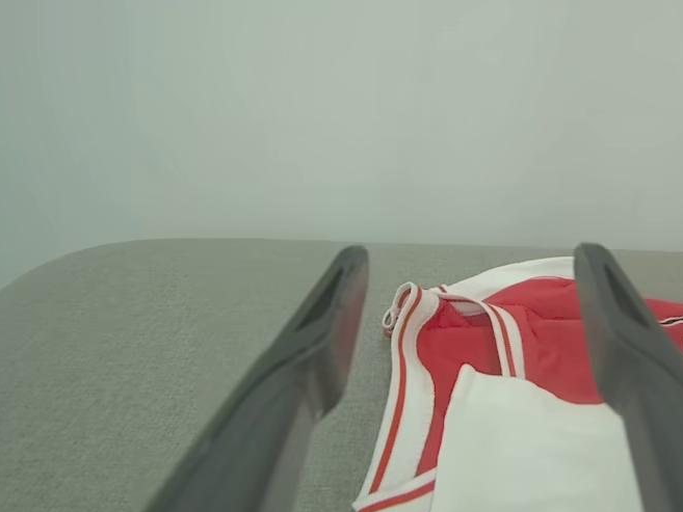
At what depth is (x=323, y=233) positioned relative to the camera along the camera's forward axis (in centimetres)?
65.0

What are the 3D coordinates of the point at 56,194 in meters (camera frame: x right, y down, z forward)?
(-0.336, -0.075, 0.691)

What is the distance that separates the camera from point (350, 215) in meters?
0.634

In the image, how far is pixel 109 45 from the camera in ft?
1.965

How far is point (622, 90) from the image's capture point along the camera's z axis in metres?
0.508

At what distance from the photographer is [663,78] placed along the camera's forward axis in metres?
0.492

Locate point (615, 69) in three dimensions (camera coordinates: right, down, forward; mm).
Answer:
(299, -209, 500)

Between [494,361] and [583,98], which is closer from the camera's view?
[494,361]

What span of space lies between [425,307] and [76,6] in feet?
1.734

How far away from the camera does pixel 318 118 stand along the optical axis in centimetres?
59.1

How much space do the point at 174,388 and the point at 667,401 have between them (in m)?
0.289

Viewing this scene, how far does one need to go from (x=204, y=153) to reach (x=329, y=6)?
0.222 m

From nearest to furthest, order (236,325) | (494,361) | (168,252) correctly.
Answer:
(494,361)
(236,325)
(168,252)

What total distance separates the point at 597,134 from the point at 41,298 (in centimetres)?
55.2

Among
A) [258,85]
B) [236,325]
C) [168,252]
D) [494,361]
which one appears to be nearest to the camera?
[494,361]

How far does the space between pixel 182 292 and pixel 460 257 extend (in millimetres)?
222

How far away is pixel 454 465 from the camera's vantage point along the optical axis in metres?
0.216

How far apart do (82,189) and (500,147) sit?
503mm

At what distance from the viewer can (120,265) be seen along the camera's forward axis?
475 millimetres

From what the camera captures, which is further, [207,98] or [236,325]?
[207,98]

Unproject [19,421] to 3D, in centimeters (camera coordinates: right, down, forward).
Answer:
(-16.8, 8.8, 30.8)

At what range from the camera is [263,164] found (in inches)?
24.66

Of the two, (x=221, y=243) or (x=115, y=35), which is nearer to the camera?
(x=221, y=243)
